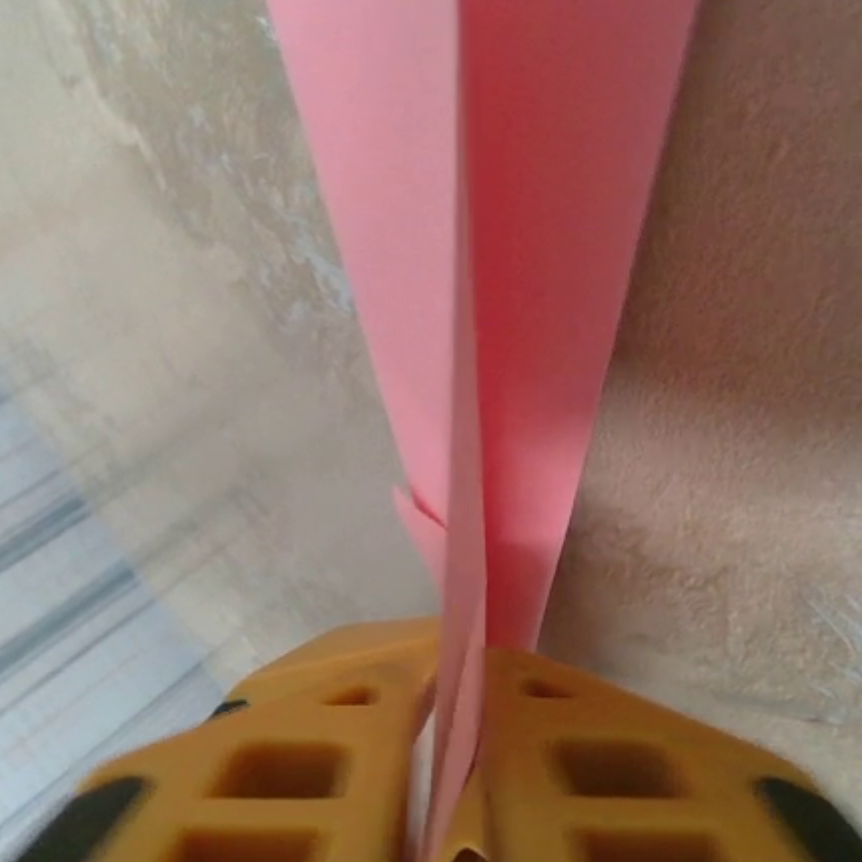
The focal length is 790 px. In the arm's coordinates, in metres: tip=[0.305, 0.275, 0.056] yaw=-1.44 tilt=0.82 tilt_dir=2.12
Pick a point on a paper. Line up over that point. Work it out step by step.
Paper: at (486, 71)
Going straight down, the gripper lands at: (663, 484)
Error right in the image: about -0.030 m
Error up in the image: about 0.054 m
Image right, in the arm's axes = (cos(yaw), sin(yaw)) = (cos(-1.44), sin(-1.44)) = (0.130, -0.991)
Image up, in the arm's axes = (-sin(yaw), cos(yaw)) = (0.991, 0.130)
Move = error right * image right + error up * image up = -0.030 * (0.130, -0.991) + 0.054 * (0.991, 0.130) = (0.050, 0.037) m
Target = tip + move = (0.305, 0.275) + (0.050, 0.037) = (0.355, 0.312) m
Distance to move = sqrt(0.050^2 + 0.037^2) = 0.062 m
Lined up before the move (within 0.02 m)? 0.062 >= 0.02, so no
